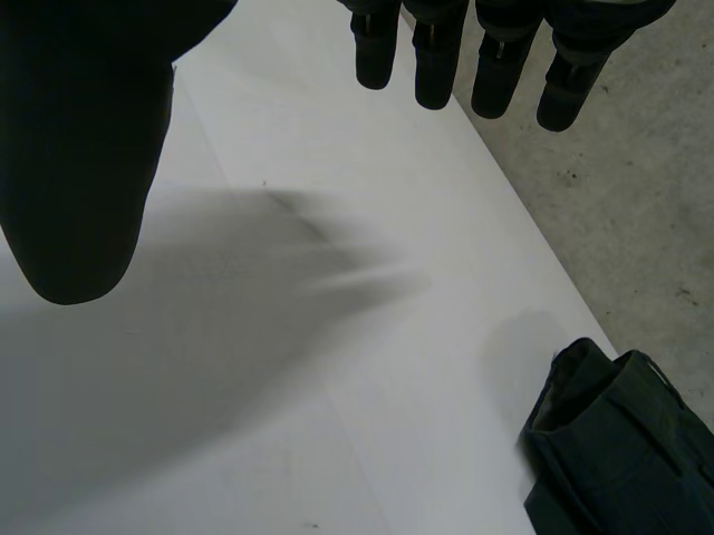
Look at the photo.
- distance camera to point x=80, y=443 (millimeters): 114
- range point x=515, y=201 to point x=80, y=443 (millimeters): 610
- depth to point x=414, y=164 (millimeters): 395
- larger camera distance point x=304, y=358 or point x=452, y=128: point x=452, y=128
